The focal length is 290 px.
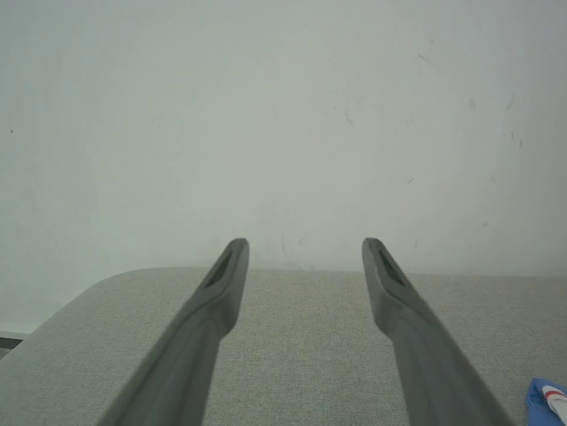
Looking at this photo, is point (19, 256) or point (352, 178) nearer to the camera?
point (352, 178)

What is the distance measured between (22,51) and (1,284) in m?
0.602

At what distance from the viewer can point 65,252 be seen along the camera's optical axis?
72.2 centimetres

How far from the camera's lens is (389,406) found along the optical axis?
234mm

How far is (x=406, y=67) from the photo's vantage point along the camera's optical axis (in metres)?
0.444

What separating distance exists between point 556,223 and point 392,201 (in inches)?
12.54

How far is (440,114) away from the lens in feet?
1.512

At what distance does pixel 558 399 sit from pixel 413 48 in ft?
1.549

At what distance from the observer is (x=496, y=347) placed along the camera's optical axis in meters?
0.279

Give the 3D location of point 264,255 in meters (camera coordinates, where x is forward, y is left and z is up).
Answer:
(0.630, 0.041, -0.091)

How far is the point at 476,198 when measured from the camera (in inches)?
19.77

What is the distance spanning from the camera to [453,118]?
1.507 feet

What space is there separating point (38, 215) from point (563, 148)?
1071 mm

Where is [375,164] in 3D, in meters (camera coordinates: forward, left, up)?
(0.513, -0.166, 0.088)

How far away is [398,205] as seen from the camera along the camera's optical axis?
0.534m

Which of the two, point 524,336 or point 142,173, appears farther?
point 142,173

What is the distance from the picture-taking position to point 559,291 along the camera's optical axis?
363 millimetres

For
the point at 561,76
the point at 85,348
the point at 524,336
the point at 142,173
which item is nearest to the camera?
the point at 524,336

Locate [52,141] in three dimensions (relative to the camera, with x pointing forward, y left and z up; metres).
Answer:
(0.613, 0.460, 0.144)

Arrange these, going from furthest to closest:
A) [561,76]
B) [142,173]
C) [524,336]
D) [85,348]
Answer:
[142,173] → [561,76] → [85,348] → [524,336]

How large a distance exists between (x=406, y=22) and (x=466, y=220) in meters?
0.365

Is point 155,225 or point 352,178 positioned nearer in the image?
point 352,178

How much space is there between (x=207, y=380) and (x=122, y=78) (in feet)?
1.992
